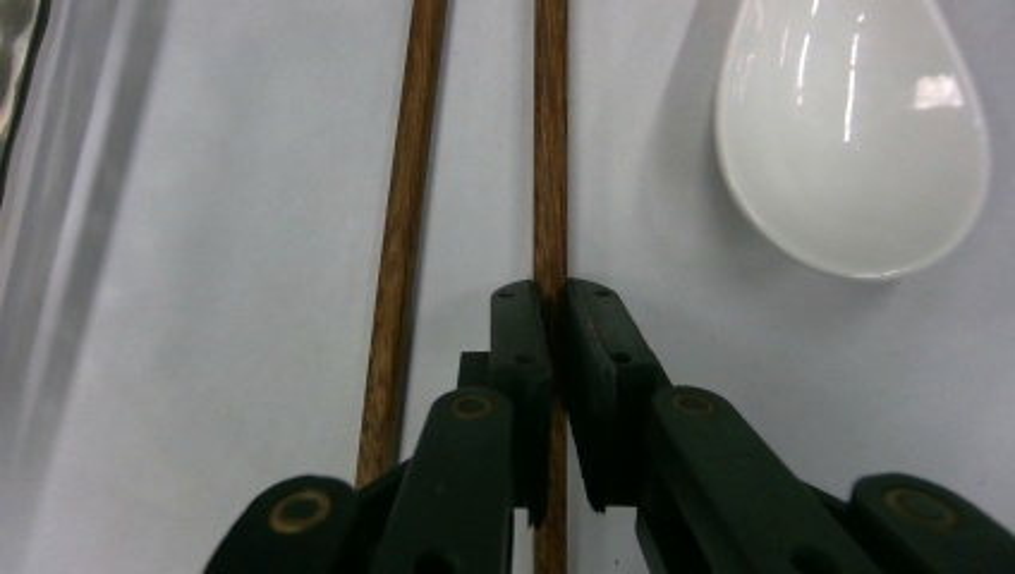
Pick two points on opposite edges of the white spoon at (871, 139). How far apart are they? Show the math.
True size ≈ 4.5 cm
Edges: (716, 139), (987, 139)
Size in the image = 987 - 716 = 271 px
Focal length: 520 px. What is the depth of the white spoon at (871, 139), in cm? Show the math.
Distance from the camera = focal length × true size / size in the image = 520 × 4.5 / 271 = 8.6 cm
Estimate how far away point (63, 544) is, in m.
0.13
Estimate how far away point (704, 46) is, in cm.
10.1
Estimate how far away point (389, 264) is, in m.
0.11
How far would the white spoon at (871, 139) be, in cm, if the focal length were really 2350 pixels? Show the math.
Distance from the camera = focal length × true size / size in the image = 2350 × 4.5 / 271 = 39.0 cm
